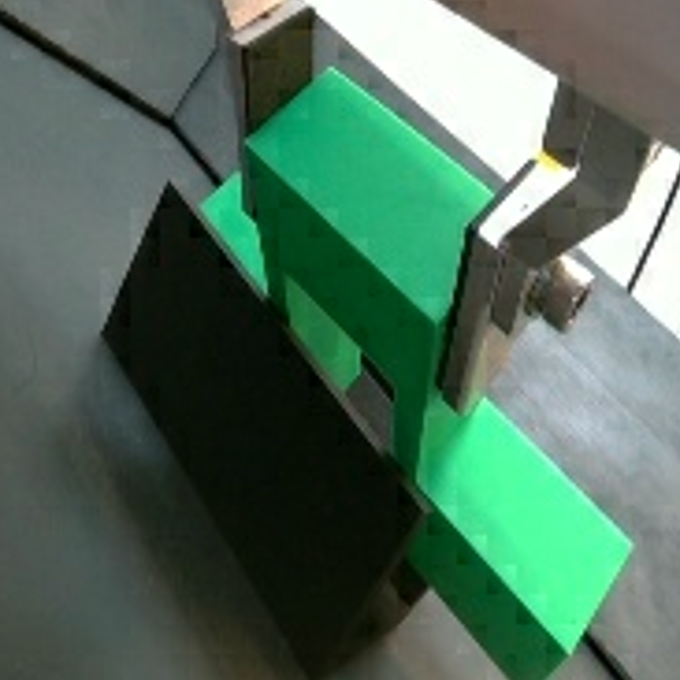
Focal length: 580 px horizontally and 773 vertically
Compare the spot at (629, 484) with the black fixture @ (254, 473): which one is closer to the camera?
black fixture @ (254, 473)
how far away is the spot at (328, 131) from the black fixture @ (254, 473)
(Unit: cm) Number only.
7.5
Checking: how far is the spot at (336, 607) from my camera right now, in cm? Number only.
15.2
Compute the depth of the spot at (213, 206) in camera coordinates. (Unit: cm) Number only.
21.8
